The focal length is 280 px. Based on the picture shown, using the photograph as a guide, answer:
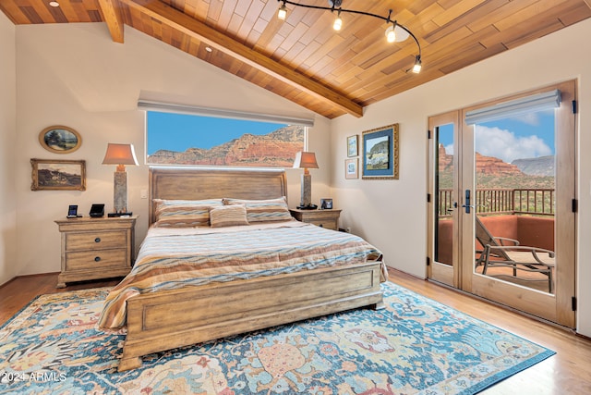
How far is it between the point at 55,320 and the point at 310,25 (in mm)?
3889

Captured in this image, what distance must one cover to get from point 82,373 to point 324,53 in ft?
12.7

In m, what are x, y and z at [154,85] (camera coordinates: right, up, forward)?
(-2.13, 1.69, 4.19)

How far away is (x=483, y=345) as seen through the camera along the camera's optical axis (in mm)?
2143

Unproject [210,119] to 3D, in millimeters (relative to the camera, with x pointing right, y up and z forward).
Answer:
(-1425, 1294, 4621)

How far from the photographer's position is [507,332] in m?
2.33

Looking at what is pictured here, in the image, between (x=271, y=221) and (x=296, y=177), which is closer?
(x=271, y=221)

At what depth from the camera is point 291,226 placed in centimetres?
368

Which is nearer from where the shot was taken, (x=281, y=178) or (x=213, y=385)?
(x=213, y=385)

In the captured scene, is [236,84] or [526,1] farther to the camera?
[236,84]

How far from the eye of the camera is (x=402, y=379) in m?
1.76

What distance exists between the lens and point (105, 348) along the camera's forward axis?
2107 millimetres

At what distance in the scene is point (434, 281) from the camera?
3564 millimetres

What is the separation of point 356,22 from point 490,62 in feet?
4.74

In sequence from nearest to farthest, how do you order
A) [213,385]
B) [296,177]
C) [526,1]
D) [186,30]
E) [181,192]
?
[213,385] → [526,1] → [186,30] → [181,192] → [296,177]

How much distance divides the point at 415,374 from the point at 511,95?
2.71m

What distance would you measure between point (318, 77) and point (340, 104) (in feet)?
1.86

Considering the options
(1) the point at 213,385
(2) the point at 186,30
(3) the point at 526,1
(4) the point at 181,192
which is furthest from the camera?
(4) the point at 181,192

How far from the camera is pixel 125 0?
10.4 ft

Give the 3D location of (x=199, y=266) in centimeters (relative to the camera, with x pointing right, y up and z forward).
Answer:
(-74, -54, 214)

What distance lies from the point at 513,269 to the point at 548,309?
43 centimetres

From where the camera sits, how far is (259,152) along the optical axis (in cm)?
498

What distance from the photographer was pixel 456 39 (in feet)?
9.04
